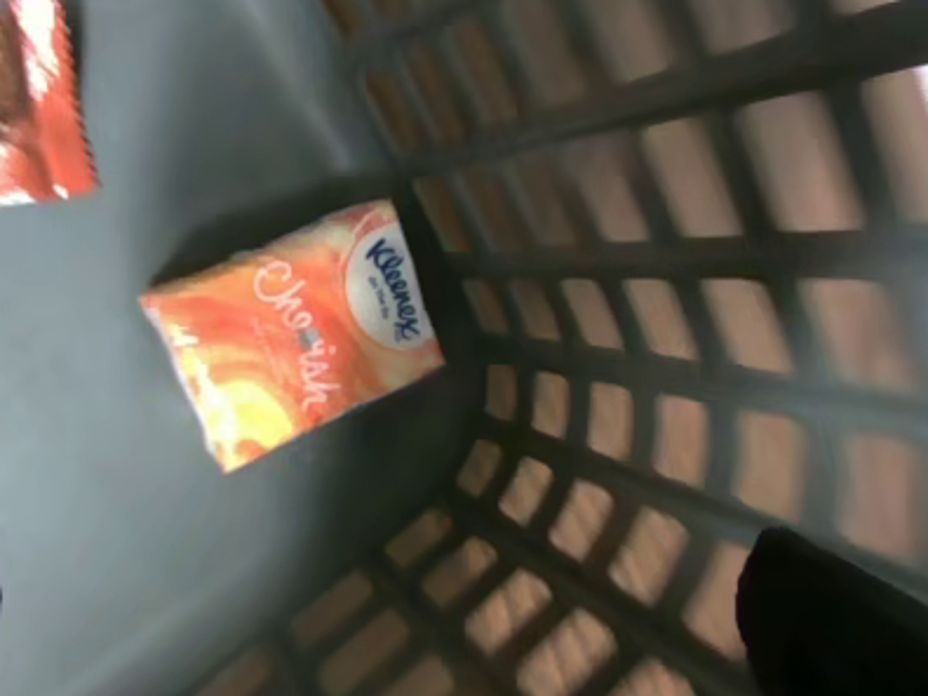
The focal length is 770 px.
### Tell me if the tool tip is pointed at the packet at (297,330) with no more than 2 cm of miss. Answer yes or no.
No.

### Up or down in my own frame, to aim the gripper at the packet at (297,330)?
down

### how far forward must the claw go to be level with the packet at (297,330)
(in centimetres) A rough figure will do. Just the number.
11

